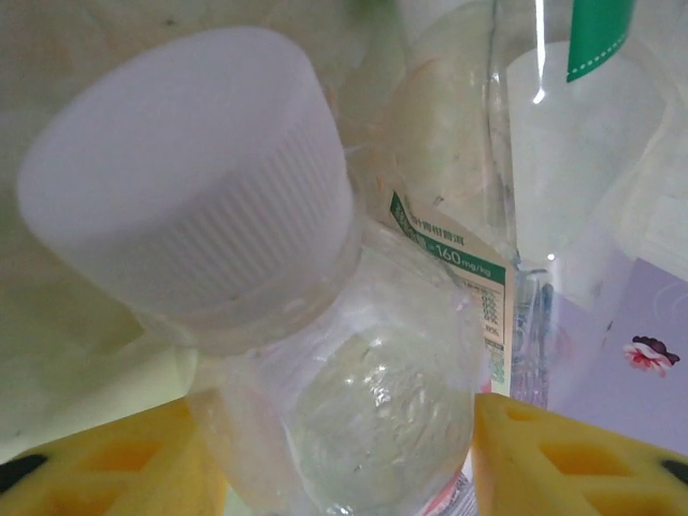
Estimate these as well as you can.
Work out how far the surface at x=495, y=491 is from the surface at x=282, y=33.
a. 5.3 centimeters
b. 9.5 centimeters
b. 9.5 centimeters
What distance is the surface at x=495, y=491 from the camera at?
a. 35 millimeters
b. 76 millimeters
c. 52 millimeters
b. 76 millimeters
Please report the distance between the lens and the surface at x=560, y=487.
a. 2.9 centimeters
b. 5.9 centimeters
b. 5.9 centimeters
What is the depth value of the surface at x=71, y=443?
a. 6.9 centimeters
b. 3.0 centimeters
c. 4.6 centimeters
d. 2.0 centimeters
a. 6.9 centimeters
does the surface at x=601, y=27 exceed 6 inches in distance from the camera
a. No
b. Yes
a. No
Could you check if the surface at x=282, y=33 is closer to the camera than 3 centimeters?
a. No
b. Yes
a. No
